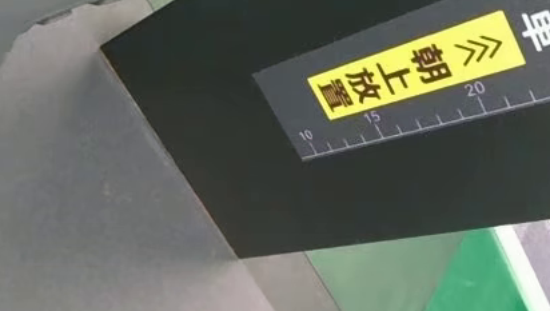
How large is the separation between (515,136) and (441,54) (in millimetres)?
37

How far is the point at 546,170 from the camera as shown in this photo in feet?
0.59

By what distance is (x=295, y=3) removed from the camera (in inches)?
8.11

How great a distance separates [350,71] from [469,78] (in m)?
0.04

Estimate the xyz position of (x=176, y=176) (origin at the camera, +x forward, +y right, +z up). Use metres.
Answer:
(0.300, -0.048, -0.010)

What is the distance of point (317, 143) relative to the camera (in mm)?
236

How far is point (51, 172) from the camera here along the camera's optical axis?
0.26m

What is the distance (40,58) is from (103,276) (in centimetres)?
10.0

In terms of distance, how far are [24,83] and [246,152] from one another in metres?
0.10

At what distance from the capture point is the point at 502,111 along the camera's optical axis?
180 millimetres

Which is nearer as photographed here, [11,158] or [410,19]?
[410,19]

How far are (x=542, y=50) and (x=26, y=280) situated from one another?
0.696 feet

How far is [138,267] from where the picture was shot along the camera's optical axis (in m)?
0.28

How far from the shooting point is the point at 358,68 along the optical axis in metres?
0.20

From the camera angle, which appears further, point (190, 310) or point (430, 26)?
point (190, 310)

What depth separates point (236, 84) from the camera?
246 millimetres

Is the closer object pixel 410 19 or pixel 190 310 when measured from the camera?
pixel 410 19

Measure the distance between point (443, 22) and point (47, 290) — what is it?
0.19 m

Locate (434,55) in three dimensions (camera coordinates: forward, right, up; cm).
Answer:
(18.4, 5.3, 3.3)

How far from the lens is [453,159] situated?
0.20 metres

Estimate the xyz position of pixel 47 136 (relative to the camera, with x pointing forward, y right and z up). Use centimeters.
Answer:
(26.0, -9.6, 0.9)
